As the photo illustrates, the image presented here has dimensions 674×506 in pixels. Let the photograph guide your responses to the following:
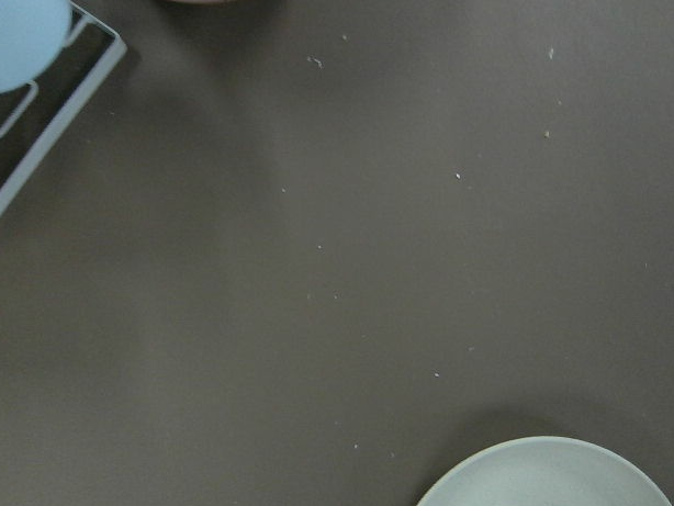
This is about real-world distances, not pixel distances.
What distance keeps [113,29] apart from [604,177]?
34.7 centimetres

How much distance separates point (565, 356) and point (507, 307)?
0.169 feet

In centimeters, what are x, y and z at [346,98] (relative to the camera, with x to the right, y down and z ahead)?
(0.6, -10.5, 34.6)

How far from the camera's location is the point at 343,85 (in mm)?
347

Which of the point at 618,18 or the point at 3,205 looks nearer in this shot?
the point at 3,205

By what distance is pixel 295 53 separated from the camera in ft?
1.136

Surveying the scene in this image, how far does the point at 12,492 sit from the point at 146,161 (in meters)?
0.222

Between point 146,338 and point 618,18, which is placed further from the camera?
point 618,18

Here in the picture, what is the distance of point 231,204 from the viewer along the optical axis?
33.6 cm

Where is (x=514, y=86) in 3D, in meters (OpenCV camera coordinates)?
(0.123, -0.116, 0.355)

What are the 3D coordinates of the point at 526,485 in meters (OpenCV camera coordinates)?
(0.123, 0.152, 0.330)

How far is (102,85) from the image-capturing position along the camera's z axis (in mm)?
336

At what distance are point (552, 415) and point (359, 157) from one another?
0.217 m

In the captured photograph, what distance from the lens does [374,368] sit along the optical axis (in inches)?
13.17

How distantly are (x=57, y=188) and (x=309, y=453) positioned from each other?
23.5cm

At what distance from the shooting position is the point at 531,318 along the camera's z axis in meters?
0.344

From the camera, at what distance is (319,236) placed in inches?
13.31

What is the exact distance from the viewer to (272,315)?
1.091ft

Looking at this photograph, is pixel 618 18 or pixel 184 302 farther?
pixel 618 18

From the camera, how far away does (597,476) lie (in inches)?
12.99

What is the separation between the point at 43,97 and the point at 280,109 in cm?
14.9
